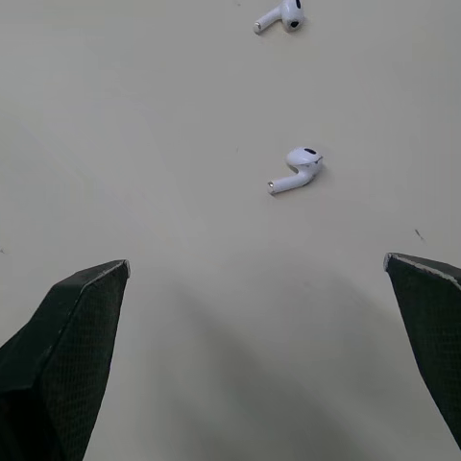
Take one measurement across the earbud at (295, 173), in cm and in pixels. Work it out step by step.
Actual size ≈ 2.6 cm
Edges: (284, 190), (313, 149)
Size in pixels = √((313 − 284)² + (190 − 149)²) = 50 px
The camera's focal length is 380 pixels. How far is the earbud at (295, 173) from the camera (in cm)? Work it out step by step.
Distance from the camera = focal length × actual size ÷ size in pixels = 380 × 2.6 ÷ 50 = 19.8 cm
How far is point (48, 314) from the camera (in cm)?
6.7
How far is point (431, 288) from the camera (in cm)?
8.0
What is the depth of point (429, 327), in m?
0.081
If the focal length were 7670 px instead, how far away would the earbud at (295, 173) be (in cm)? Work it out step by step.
Distance from the camera = focal length × actual size ÷ size in pixels = 7670 × 2.6 ÷ 50 = 398.8 cm
